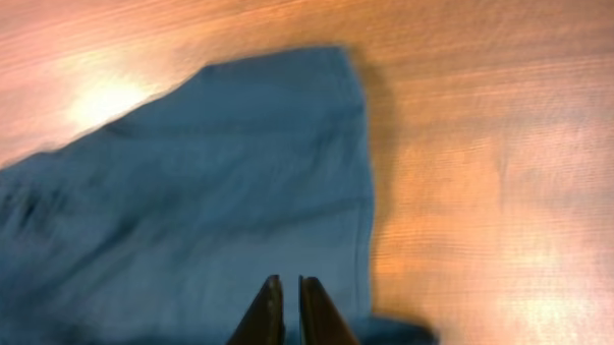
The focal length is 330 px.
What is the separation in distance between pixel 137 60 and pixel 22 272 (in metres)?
0.245

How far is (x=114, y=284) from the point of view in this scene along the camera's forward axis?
0.305 meters

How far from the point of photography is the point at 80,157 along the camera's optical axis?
0.931 feet

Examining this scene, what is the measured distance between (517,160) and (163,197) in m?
0.279

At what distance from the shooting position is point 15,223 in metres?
0.307

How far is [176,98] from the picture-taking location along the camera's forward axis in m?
0.262

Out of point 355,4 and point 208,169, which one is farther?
point 208,169

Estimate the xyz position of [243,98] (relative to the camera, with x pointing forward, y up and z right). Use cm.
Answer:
(25.3, 5.7, -4.9)

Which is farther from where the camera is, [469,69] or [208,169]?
[208,169]

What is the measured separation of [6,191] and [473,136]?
0.410 metres

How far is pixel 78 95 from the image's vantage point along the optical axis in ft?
0.893

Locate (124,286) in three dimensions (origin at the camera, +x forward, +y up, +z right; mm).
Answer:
(304, -107, -171)

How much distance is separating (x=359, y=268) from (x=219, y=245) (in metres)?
0.120

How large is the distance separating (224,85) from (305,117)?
0.068 m

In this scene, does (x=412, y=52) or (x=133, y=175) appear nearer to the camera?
(x=412, y=52)

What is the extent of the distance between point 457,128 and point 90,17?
29.8 centimetres

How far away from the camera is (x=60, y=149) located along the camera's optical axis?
0.285 m

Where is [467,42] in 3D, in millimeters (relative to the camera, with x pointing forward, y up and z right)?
(227, 90, 110)

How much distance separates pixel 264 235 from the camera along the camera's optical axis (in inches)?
10.84

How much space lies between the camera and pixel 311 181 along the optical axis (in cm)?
26.1

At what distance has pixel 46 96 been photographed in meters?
0.276
